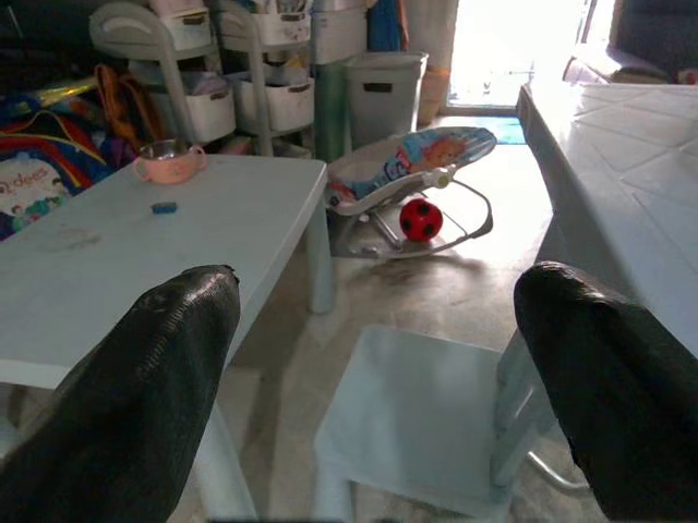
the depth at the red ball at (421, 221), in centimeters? 143.2 centimeters
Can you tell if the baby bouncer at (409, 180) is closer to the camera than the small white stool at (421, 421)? No
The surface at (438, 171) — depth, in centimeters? 132.5 centimeters
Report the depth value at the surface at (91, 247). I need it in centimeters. 75.2 centimeters
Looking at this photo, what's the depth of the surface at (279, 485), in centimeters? 84.1 centimeters
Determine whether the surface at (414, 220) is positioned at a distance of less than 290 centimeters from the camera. Yes
